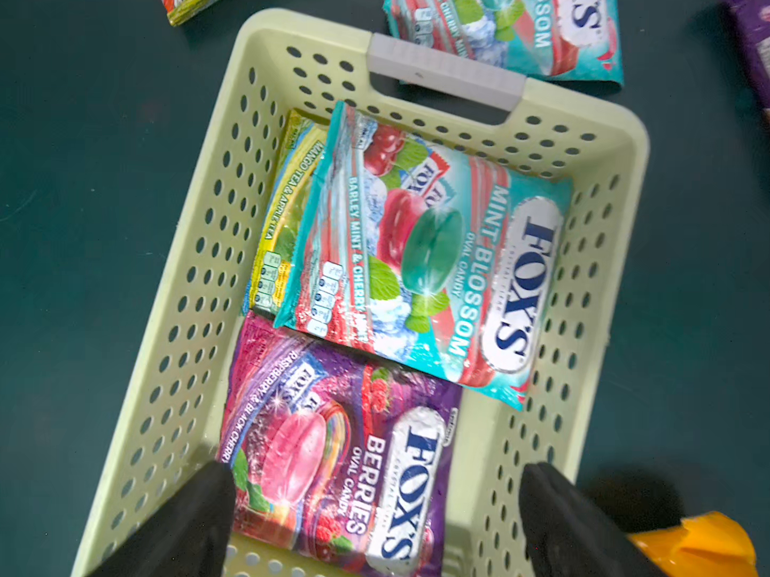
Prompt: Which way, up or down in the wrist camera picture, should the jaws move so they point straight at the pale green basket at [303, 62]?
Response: up

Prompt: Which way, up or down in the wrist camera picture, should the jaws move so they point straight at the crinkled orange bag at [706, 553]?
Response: down

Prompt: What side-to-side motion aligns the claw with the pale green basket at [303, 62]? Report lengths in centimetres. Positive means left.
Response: +3.9

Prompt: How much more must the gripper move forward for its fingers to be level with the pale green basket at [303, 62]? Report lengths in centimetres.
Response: 16.6

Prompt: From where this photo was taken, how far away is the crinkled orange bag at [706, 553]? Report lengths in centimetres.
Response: 20.3

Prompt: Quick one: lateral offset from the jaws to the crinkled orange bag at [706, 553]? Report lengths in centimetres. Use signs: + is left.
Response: -19.0

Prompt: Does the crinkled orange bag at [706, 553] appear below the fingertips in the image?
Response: yes

